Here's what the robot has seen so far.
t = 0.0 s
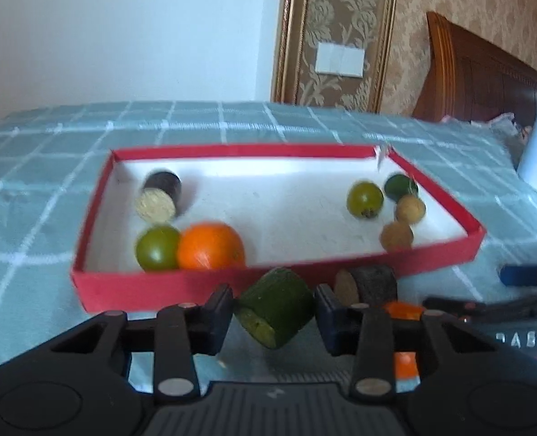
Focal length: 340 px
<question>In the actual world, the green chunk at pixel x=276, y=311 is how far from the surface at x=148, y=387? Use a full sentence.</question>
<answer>The distance of the green chunk at pixel x=276, y=311 from the surface at x=148, y=387 is about 80mm.</answer>
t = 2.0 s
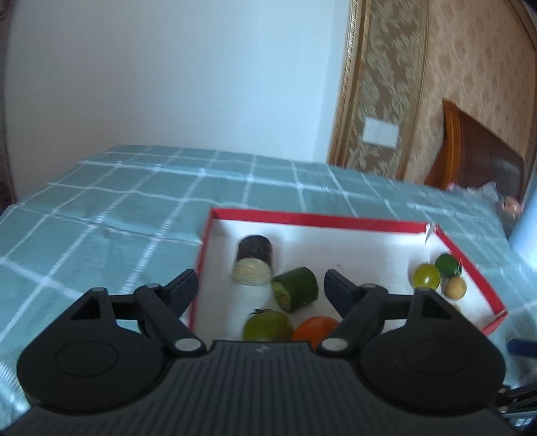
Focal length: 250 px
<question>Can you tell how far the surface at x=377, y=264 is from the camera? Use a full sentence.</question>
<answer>The photo places the surface at x=377, y=264 at a depth of 266mm.</answer>
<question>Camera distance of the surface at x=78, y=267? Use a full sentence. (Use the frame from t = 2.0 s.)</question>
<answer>The distance from the camera to the surface at x=78, y=267 comes out to 196mm.</answer>
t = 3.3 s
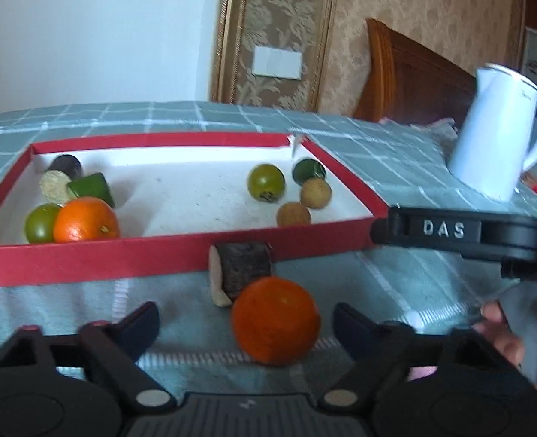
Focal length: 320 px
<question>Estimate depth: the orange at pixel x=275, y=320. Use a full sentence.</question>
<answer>The z-distance from the camera to the orange at pixel x=275, y=320 is 137mm.</answer>
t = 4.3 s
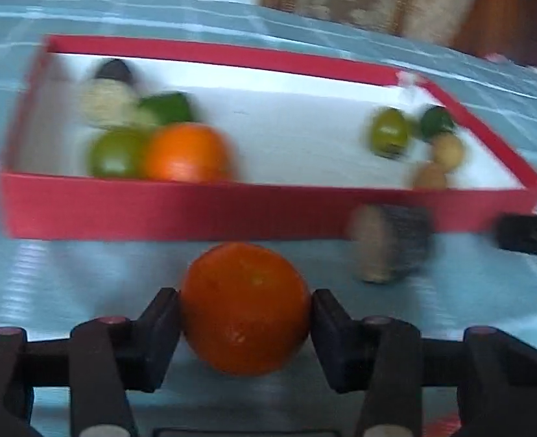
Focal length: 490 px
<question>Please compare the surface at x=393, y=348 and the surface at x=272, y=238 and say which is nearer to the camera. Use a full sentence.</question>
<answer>Comparing the surface at x=393, y=348 and the surface at x=272, y=238, the smaller distance from the camera belongs to the surface at x=393, y=348.</answer>
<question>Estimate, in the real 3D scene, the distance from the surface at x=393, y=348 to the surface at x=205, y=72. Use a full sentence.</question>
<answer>Between the surface at x=393, y=348 and the surface at x=205, y=72, the distance is 302mm.</answer>
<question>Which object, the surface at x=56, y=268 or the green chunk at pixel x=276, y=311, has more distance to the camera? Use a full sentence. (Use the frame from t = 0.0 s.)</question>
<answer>Between the surface at x=56, y=268 and the green chunk at pixel x=276, y=311, the one lying at greater depth is the surface at x=56, y=268.</answer>
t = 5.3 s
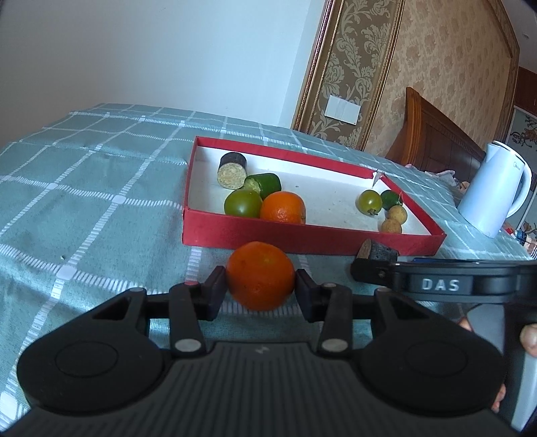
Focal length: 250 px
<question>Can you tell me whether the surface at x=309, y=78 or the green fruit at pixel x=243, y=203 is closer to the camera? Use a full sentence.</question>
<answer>Measured from the camera, the closer of the surface at x=309, y=78 and the green fruit at pixel x=243, y=203 is the green fruit at pixel x=243, y=203.</answer>
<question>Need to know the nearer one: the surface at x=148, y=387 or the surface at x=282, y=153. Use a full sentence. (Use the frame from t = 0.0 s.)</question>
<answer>The surface at x=148, y=387 and the surface at x=282, y=153 differ in depth, and the closer of them is the surface at x=148, y=387.</answer>
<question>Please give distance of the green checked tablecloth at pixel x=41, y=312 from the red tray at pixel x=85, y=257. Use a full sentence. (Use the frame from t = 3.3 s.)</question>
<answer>The vector from the green checked tablecloth at pixel x=41, y=312 to the red tray at pixel x=85, y=257 has a length of 44mm.</answer>
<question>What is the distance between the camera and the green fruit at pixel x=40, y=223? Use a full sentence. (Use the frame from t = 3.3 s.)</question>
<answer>From where the picture was taken, the green fruit at pixel x=40, y=223 is about 164mm away.</answer>
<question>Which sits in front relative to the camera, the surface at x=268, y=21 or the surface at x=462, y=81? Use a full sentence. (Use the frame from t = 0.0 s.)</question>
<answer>Between the surface at x=462, y=81 and the surface at x=268, y=21, the nearer to the camera turns out to be the surface at x=268, y=21.</answer>
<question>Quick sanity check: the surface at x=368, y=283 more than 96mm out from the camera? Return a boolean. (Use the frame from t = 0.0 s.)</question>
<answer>true</answer>
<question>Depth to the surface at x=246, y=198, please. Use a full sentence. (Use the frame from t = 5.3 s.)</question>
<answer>The photo places the surface at x=246, y=198 at a depth of 210mm.</answer>
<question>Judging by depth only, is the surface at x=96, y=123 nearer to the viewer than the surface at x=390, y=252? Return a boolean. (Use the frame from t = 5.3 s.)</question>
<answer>false</answer>
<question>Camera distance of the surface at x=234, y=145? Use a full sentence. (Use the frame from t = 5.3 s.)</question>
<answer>The surface at x=234, y=145 lies at roughly 340mm from the camera.</answer>
